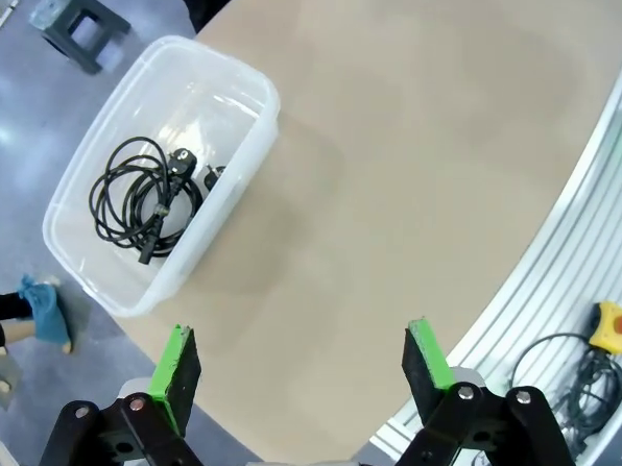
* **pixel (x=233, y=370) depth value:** 49.1 cm
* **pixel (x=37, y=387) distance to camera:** 151.5 cm
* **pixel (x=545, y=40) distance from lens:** 47.9 cm
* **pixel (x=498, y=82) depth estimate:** 48.3 cm
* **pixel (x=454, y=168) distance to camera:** 48.1 cm
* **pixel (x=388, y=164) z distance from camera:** 49.3 cm
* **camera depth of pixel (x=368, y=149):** 49.8 cm
